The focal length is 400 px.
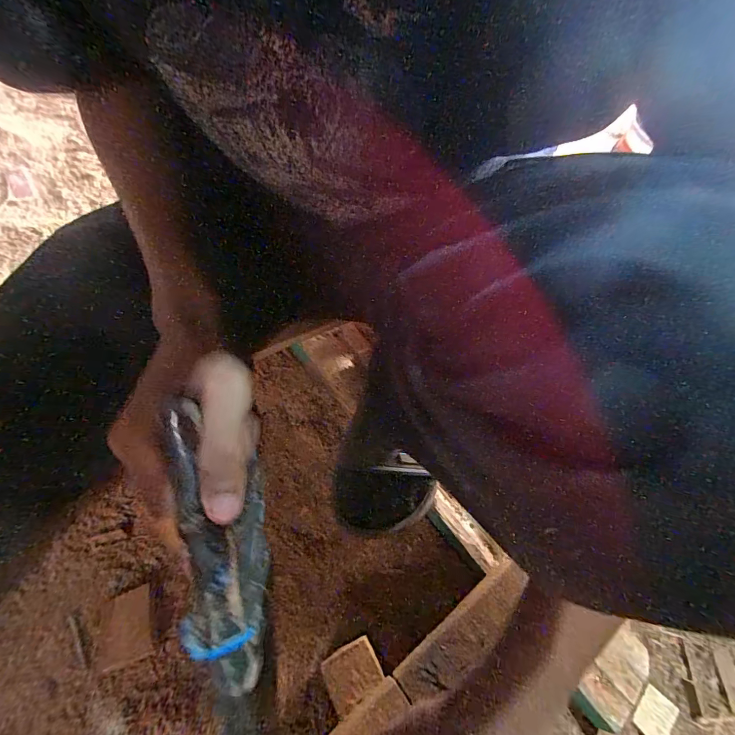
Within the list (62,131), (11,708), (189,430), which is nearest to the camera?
(189,430)

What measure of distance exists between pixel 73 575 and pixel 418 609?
1.164ft

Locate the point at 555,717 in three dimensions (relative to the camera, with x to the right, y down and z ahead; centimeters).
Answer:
(17.9, 33.2, 37.8)

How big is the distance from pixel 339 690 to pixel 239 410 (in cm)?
31.4

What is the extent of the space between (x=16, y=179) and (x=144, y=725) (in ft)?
2.902

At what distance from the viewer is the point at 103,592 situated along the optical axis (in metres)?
0.422

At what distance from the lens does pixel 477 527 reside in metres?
0.432

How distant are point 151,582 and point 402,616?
26.4 centimetres

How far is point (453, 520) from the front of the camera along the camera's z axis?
1.419 feet

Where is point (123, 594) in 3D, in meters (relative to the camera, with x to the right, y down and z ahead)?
(-0.248, 0.233, 0.424)

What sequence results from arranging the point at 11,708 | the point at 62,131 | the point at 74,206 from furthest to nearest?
the point at 62,131
the point at 74,206
the point at 11,708

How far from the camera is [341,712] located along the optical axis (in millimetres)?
349

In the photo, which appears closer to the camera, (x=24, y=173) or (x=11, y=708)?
(x=11, y=708)

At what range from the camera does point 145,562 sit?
1.444 feet

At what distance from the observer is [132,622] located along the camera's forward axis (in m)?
0.414

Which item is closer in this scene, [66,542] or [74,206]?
[66,542]

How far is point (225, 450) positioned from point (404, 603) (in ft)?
1.082

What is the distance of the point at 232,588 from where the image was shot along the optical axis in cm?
19.4

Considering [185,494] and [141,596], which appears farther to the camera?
[141,596]

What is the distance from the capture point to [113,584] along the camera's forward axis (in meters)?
0.427

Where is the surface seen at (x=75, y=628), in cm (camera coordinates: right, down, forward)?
(-28.3, 25.5, 40.7)

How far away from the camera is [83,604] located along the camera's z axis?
41.5 cm
